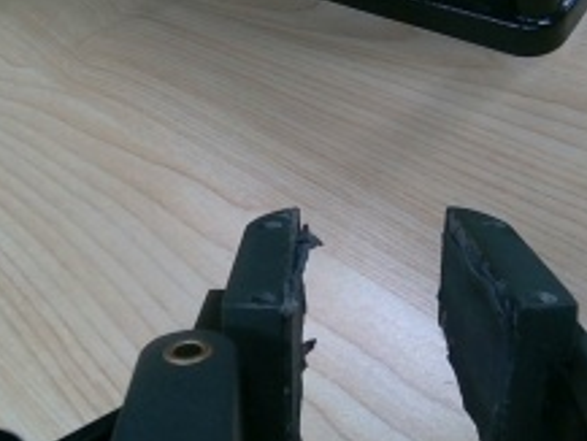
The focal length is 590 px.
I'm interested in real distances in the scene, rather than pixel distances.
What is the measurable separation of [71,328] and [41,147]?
3.59 inches

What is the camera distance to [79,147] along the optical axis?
0.243m

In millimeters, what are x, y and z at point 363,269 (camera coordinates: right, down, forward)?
(21, 15, 176)

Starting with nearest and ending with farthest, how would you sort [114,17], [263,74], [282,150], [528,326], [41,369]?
[528,326], [41,369], [282,150], [263,74], [114,17]

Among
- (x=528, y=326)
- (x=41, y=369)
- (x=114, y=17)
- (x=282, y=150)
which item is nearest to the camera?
(x=528, y=326)

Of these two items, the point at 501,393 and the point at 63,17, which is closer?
the point at 501,393

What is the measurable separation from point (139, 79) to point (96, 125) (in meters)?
0.028

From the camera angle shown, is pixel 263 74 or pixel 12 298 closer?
pixel 12 298

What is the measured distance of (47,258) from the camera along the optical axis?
0.215m

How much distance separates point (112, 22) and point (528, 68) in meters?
0.194

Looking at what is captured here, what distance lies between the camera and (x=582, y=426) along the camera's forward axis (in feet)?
0.225

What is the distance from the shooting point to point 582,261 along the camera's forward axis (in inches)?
6.22

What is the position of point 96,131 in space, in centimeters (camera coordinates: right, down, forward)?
(-8.1, -3.7, 24.6)

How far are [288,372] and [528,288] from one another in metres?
0.033

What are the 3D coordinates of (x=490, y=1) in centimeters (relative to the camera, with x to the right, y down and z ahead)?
(7.0, -7.8, 20.5)

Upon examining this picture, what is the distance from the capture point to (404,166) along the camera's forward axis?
19.2cm

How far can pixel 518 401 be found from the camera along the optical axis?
0.247 ft

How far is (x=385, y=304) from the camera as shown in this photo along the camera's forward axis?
6.61 inches

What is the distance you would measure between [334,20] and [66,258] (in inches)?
5.51

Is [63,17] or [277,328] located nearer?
[277,328]

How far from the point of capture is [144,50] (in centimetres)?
26.7

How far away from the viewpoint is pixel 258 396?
7.9 cm

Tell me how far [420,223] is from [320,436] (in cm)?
6.9
